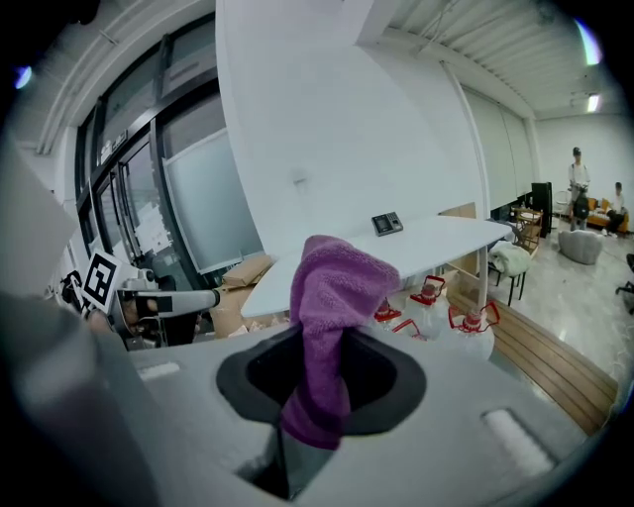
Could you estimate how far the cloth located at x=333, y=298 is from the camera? 95 millimeters
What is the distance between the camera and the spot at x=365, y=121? 875 millimeters
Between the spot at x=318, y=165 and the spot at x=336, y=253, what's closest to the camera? the spot at x=336, y=253
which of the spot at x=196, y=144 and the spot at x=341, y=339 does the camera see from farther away the spot at x=196, y=144
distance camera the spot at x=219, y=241 1338 millimeters
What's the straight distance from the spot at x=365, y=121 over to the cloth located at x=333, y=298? 1307 millimeters
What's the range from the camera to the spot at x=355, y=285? 97 millimeters
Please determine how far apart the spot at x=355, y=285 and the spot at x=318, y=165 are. 1040 millimeters
